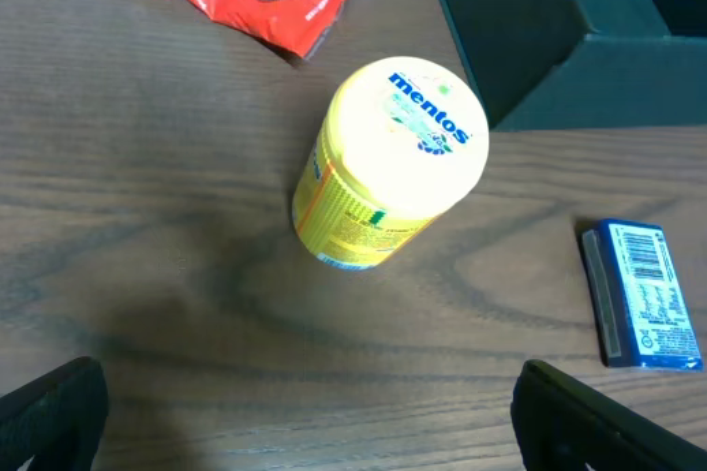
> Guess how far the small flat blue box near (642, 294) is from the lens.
22.0 cm
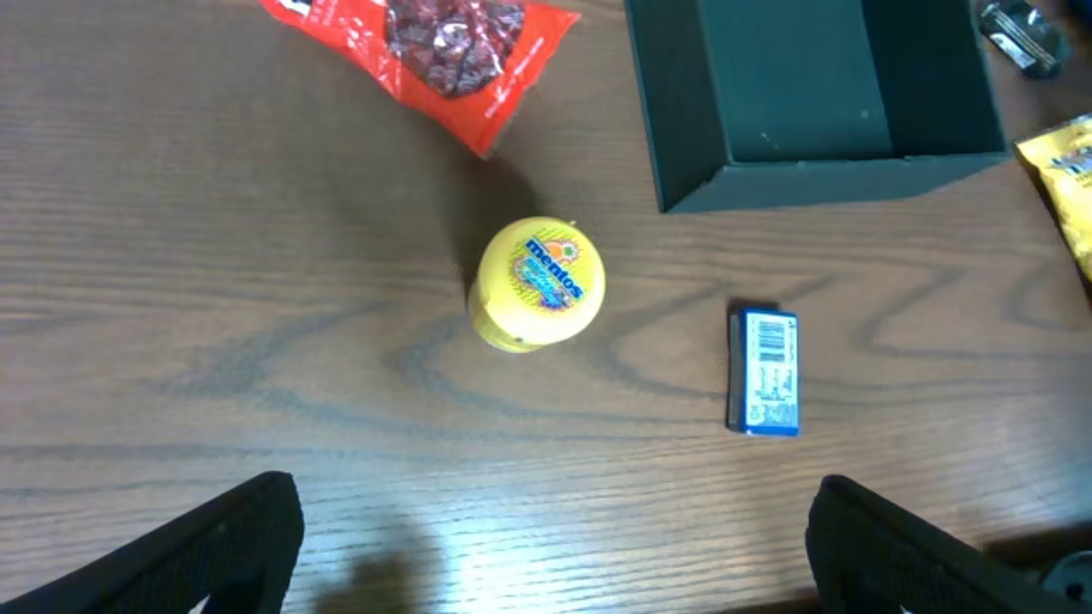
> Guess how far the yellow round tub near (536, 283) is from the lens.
23.8 cm
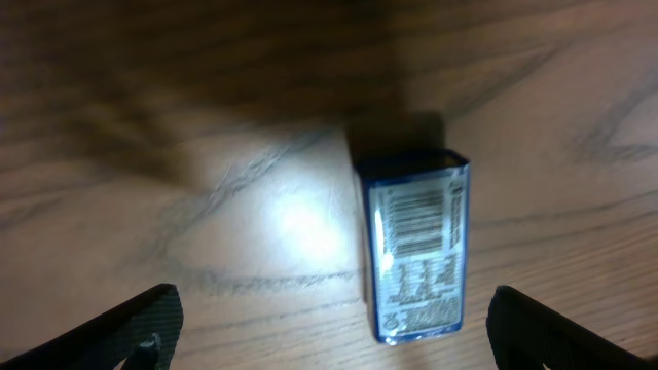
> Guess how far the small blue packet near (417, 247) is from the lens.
12.1 cm
